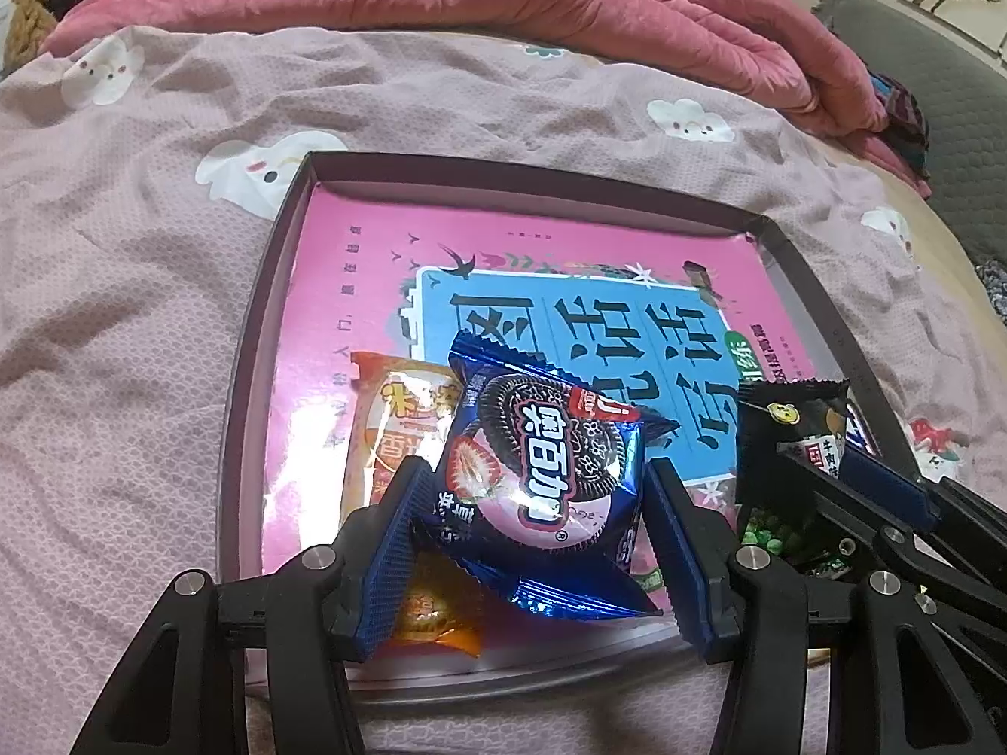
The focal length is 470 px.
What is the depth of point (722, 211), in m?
0.286
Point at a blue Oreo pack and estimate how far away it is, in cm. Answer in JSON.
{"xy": [540, 471], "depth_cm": 10.3}
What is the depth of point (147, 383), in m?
0.128
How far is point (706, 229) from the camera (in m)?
0.292
